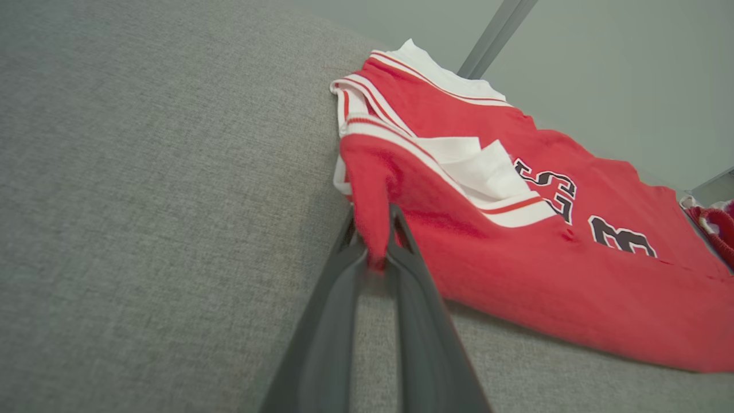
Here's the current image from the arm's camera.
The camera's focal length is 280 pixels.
Tell me which of pixel x=138, y=38 and pixel x=303, y=23 is more distant from the lens. Reply in plain English. Answer: Seen from the camera, of pixel x=138, y=38 and pixel x=303, y=23 the further one is pixel x=303, y=23.
what is distance of pixel x=515, y=152 to the camera
A rough figure will do. Reply in plain English. Answer: Pixel x=515, y=152 has a depth from the camera of 23cm.
What is the depth value of pixel x=666, y=91? A rough figure will do. Reply in plain English. Answer: The camera sees pixel x=666, y=91 at a depth of 64cm.
Under 18cm from the camera, pixel x=92, y=347? (yes/no) Answer: yes
Need the closer of pixel x=631, y=146 and pixel x=504, y=153 to the camera. Reply in plain English. Answer: In the depth comparison of pixel x=631, y=146 and pixel x=504, y=153, the closer one is pixel x=504, y=153.
In the actual world, pixel x=92, y=347 is how far from pixel x=303, y=23? A rough figure will do. Reply in plain English. Answer: Straight-line distance, pixel x=92, y=347 to pixel x=303, y=23: 26cm.
